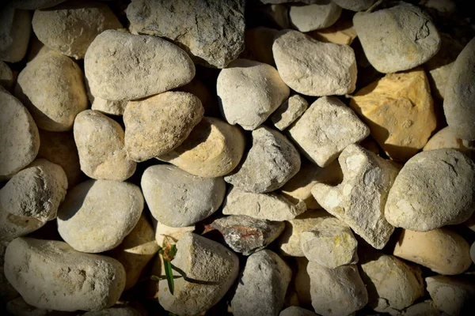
Judging by eye, the tan stone seen at (397, 112) is 0.320 m from the camera.
To fit around the tan stone seen at (397, 112), the fingers should spread 0.041 m.
The distance from the large stone seen at (62, 276) to the tan stone seen at (397, 112) is 0.174 m.
The maximum extent of the large stone seen at (62, 276) is roughly 0.056 m.
